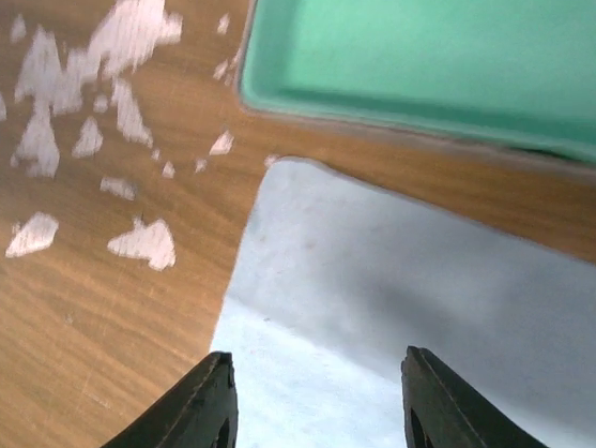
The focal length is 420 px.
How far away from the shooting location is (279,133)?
0.141 metres

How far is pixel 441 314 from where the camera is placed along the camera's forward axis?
119mm

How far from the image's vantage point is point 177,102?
0.158 metres

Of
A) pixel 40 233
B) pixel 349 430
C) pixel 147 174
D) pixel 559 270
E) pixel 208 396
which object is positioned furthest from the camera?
pixel 40 233

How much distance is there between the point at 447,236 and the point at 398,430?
2.40 inches

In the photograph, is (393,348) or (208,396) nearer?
(208,396)

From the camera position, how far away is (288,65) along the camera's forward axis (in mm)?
135

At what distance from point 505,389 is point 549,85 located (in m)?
0.083

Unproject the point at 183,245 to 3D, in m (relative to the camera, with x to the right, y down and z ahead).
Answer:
(-0.042, 0.008, 0.157)

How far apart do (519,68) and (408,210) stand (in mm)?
48

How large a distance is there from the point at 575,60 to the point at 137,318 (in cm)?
16.8

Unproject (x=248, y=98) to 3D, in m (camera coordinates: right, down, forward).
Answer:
(-0.015, -0.038, 0.127)

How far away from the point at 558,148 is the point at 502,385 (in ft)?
0.215

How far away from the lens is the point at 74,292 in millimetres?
182

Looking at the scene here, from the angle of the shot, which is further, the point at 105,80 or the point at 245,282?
the point at 105,80

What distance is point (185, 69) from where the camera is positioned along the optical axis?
0.156 m

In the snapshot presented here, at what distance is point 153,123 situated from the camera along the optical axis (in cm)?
16.3

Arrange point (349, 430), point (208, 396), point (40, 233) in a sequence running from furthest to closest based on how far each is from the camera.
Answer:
point (40, 233) > point (349, 430) > point (208, 396)

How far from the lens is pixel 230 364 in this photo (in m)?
0.099

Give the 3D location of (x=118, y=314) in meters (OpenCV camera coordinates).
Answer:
(-0.073, 0.037, 0.171)

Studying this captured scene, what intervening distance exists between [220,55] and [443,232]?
0.098m

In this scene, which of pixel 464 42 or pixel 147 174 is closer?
pixel 464 42

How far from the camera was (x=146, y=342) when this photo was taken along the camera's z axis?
0.543ft
